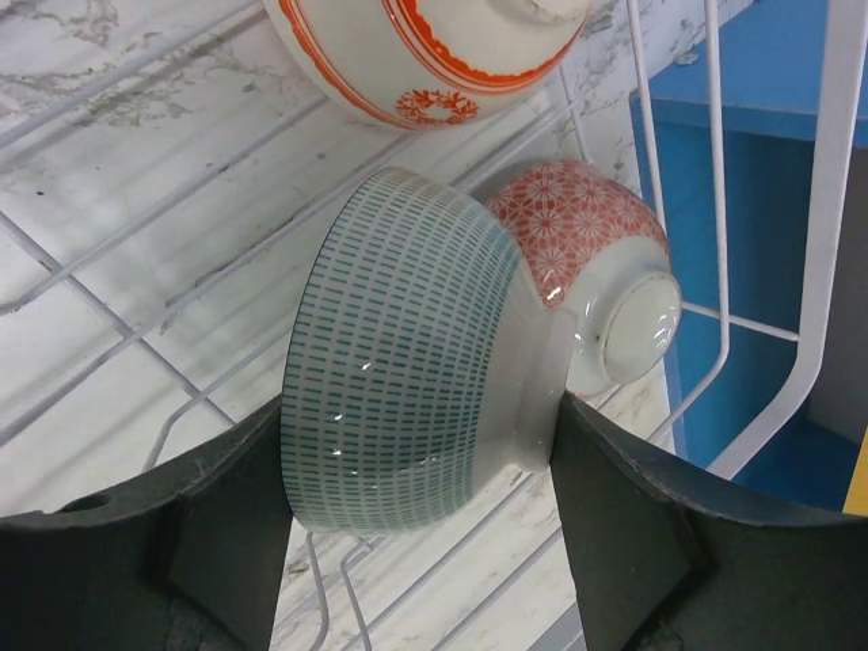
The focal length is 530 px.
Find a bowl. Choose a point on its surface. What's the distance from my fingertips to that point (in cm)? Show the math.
Where the fingertips would meet: pixel (424, 401), depth ~ 14.9 cm
Bowl: pixel (429, 356), depth ~ 11.6 cm
Ahead = object depth - fingertip depth = 11.6 - 14.9 = -3.3 cm
Right of the fingertips ~ 0.1 cm
Down from the fingertips ~ -1.4 cm
Total distance = sqrt(ahead**2 + right**2 + down**2) = sqrt((-3.3)**2 + 0.1**2 + (-1.4)**2) = 3.6 cm
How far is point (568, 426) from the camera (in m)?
0.121
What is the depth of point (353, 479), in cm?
11.6
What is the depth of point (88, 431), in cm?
19.2
